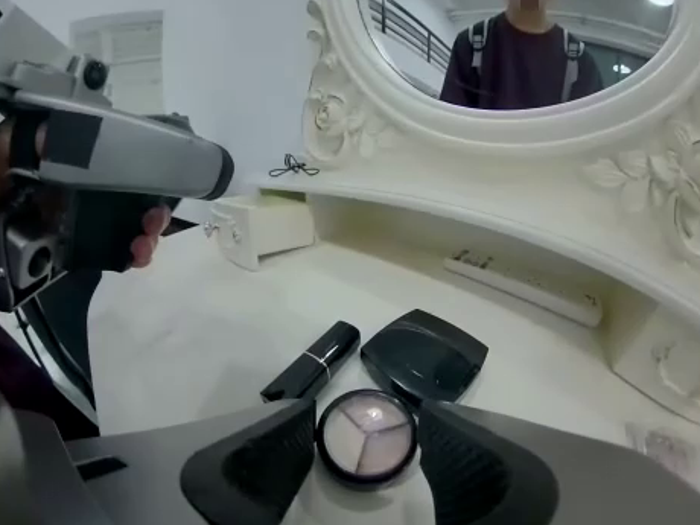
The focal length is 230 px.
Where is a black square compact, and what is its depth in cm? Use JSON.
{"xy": [423, 353], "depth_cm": 14.1}
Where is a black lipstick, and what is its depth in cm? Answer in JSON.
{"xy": [311, 361], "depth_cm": 13.3}
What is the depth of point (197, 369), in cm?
14.6
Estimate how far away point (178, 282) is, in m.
0.243
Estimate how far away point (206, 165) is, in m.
0.076
